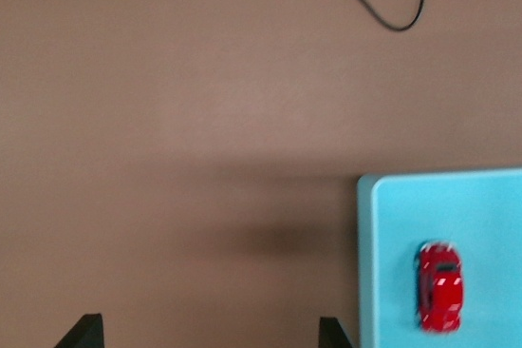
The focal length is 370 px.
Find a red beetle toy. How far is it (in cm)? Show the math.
Pixel: (440, 285)
Opposite edges: (440, 242), (440, 333)
Size in pixels = 333 − 242 = 91 px
Real size ≈ 10.6 cm
Distance = focal length × real size ÷ size in pixels = 370 × 10.6 ÷ 91 = 43.1 cm
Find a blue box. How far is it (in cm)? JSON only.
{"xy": [501, 221], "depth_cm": 43.1}
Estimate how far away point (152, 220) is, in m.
0.467
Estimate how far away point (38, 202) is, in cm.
47.7
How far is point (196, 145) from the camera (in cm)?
44.8
